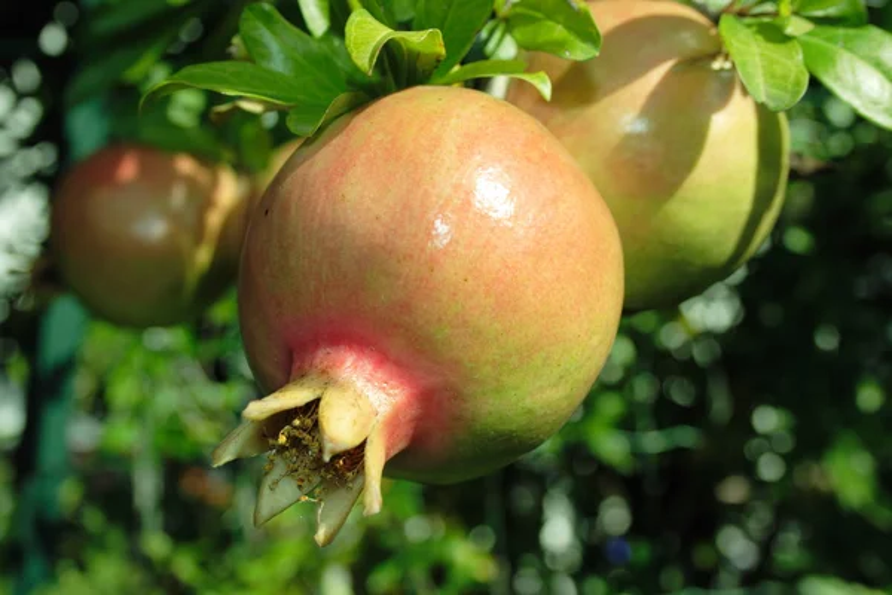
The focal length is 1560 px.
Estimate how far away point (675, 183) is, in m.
0.373
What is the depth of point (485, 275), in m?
0.318
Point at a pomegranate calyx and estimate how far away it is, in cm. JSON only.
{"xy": [312, 451], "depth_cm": 33.6}
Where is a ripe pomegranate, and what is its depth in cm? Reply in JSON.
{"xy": [419, 301], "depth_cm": 31.7}
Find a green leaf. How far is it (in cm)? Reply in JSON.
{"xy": [238, 84], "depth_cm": 35.1}
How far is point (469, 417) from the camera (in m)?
0.326
